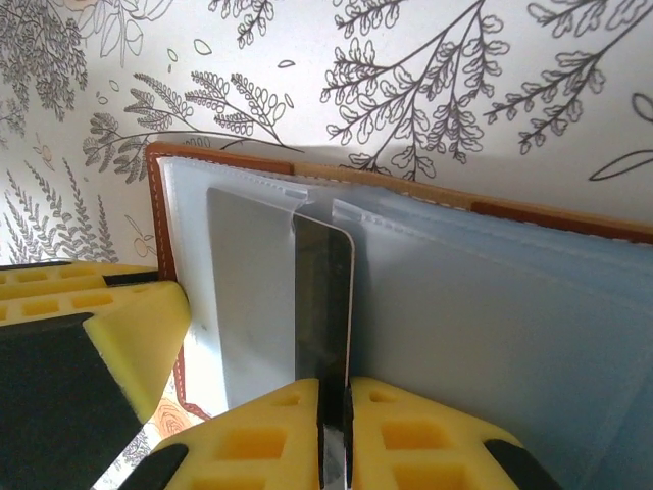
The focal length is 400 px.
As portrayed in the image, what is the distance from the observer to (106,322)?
9.8 cm

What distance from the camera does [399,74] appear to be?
7.7 centimetres

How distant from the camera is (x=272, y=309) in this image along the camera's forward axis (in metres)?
0.103

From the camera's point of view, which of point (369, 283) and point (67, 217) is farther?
point (67, 217)

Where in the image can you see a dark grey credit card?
(323,296)

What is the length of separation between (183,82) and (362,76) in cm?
5.9

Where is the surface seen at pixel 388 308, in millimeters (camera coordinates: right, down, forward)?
(12, 13, 81)

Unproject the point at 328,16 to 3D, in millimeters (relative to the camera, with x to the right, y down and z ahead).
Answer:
(0, -47, 82)

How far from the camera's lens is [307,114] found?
92 mm

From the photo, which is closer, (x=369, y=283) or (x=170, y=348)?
(x=369, y=283)

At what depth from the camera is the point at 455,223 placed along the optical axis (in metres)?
0.070

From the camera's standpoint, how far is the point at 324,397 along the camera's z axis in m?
0.093

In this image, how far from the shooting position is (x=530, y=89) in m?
0.065

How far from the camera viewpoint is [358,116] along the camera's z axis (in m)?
0.085

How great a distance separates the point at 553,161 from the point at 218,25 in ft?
0.276

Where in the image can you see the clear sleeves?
[490, 306]

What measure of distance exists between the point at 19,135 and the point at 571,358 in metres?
0.237

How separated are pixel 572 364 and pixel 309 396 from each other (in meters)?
0.047

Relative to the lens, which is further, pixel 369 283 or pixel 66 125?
pixel 66 125
